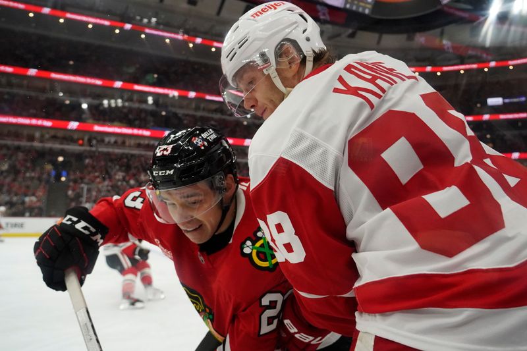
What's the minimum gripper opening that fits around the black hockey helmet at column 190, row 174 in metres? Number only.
0.23
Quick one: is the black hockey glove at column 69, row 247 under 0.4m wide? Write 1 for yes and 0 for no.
1
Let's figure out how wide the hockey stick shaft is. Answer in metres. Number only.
0.03
